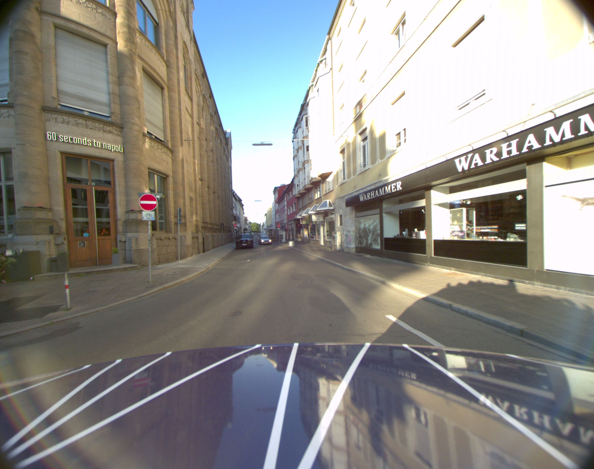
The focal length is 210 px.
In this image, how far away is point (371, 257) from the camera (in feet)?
40.2

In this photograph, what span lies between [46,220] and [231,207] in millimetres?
33528

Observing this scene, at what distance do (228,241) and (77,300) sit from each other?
2947 centimetres

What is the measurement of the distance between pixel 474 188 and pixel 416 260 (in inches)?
214

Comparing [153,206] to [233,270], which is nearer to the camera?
[153,206]

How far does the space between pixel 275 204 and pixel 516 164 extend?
67264 mm

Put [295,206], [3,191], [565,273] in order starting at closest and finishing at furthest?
1. [565,273]
2. [3,191]
3. [295,206]

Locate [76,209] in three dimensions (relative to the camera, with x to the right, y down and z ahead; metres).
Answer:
(-11.41, -1.29, 10.97)

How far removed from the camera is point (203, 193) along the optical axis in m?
21.2

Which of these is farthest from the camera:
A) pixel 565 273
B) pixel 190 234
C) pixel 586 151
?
pixel 190 234

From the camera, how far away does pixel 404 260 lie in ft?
31.2

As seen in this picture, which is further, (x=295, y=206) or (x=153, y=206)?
(x=295, y=206)

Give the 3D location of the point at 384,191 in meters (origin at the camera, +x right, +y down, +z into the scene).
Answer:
(4.09, -2.01, 9.92)

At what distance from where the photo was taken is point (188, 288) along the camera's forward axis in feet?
24.0

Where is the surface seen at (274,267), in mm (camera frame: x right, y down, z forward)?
(-1119, 1646, 10658)

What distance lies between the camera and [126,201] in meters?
10.5

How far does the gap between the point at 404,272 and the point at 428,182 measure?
339cm

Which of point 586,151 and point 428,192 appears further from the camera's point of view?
point 428,192

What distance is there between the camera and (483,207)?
11479 millimetres

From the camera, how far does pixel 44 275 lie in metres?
8.39

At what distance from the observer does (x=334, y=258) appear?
13.0 metres

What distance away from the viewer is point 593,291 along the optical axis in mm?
4175

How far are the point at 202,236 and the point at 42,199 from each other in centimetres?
1001
